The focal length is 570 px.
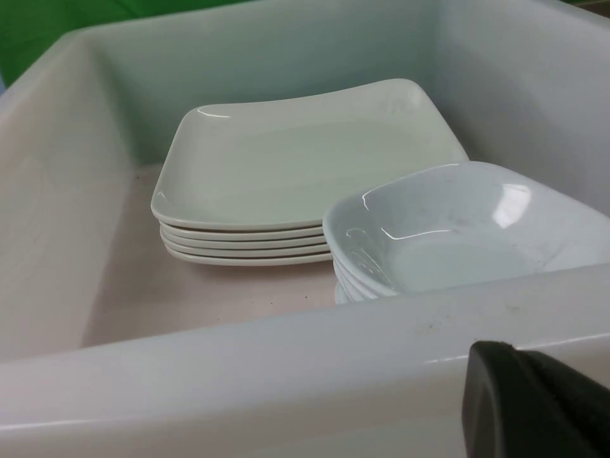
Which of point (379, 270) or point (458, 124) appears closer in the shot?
point (379, 270)

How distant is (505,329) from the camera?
0.143 m

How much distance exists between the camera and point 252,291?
1.290 feet

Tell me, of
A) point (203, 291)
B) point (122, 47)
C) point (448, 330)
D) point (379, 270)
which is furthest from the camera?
point (122, 47)

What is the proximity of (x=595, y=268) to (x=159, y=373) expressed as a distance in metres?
0.120

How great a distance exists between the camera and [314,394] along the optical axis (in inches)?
5.22

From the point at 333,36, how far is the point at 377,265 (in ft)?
1.148

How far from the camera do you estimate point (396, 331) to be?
0.476 feet

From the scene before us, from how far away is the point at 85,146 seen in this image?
1.515 feet

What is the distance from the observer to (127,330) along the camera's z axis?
36.9cm

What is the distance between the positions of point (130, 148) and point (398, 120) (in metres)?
0.269

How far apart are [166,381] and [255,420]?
0.024 m

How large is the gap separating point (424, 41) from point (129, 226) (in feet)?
1.108

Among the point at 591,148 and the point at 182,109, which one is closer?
the point at 591,148

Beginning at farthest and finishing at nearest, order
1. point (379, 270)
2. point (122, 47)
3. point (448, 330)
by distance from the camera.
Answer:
1. point (122, 47)
2. point (379, 270)
3. point (448, 330)

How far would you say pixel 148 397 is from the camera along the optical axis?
136 millimetres

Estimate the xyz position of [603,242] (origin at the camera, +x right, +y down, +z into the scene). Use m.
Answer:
(0.133, 0.006, 0.258)

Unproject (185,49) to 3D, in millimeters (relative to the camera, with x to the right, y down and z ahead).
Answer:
(-116, -175, 560)

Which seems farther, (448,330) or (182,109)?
(182,109)

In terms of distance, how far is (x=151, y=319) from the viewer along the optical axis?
1.237 feet

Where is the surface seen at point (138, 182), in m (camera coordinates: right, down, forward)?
(-0.163, -0.046, 0.560)

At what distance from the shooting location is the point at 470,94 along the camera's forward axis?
525 mm

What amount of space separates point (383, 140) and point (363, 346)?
15.17 inches
